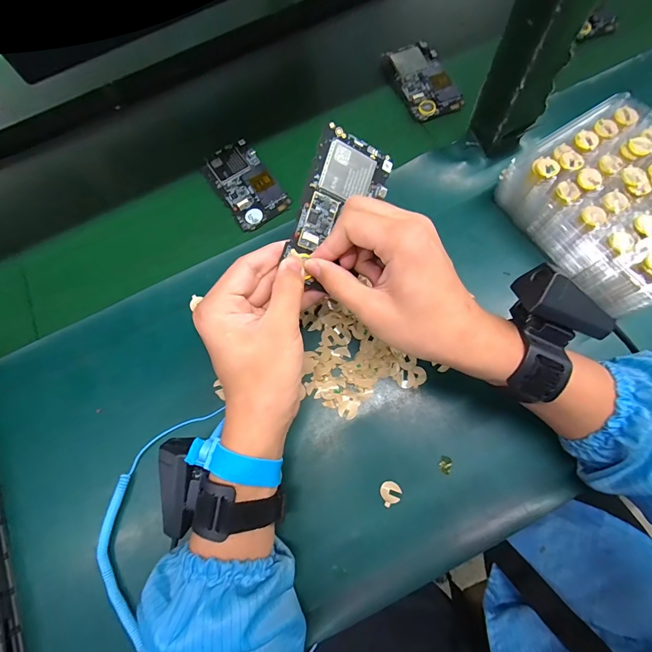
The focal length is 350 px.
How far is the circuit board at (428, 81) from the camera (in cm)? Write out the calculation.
Edge pixels: (401, 48), (442, 116)
Actual span ≈ 10.1 cm
Apparent span = √((442 - 401)² + (116 - 48)²) = 79 px
Distance = focal length · actual span / apparent span = 350 · 10.1 / 79 = 44.7 cm
